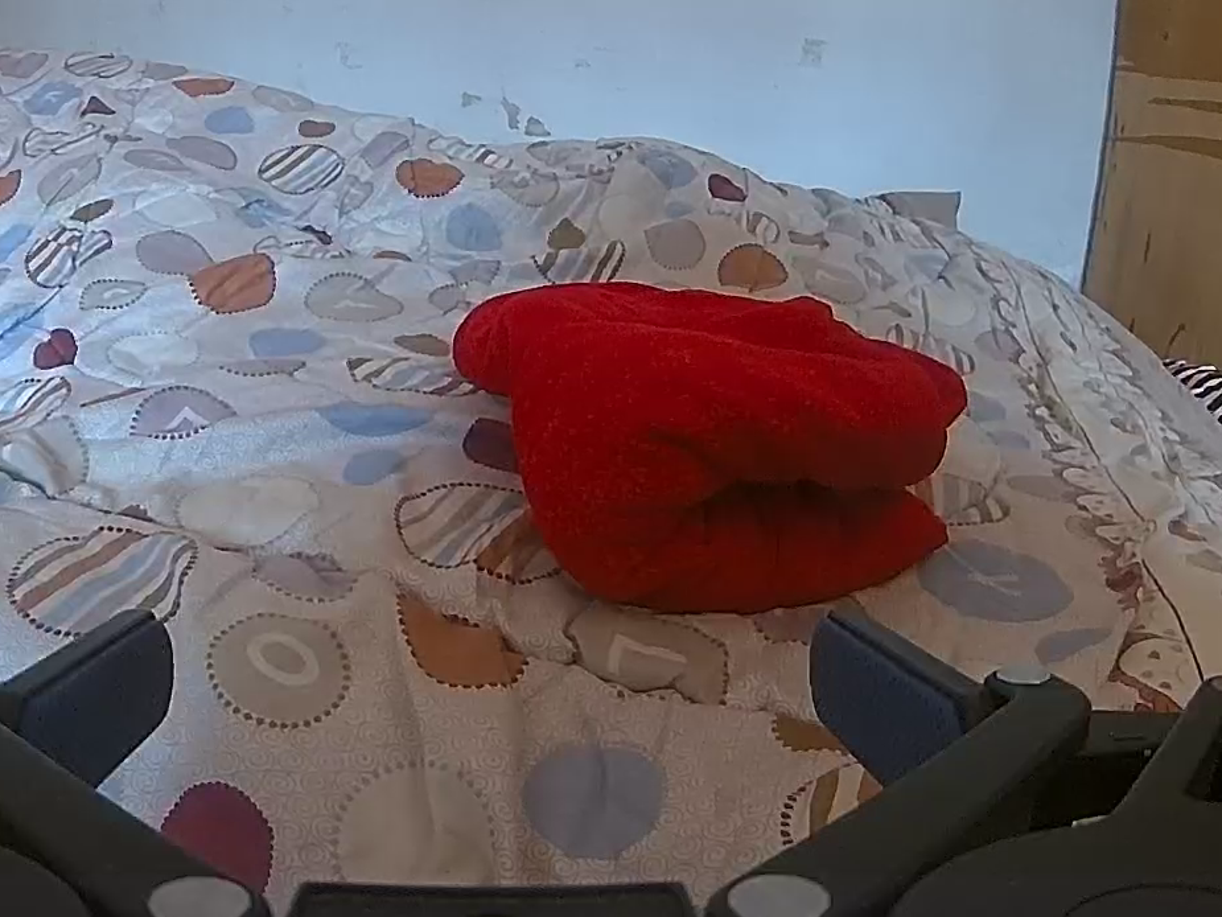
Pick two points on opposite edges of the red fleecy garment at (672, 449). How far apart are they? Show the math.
True size: about 19.1 cm
Edges: (510, 436), (936, 471)
Apparent size = sqrt((936 - 510)^2 + (471 - 436)^2) = 427 px
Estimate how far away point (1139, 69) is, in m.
1.447
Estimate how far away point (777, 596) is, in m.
0.393
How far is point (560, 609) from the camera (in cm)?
37.6
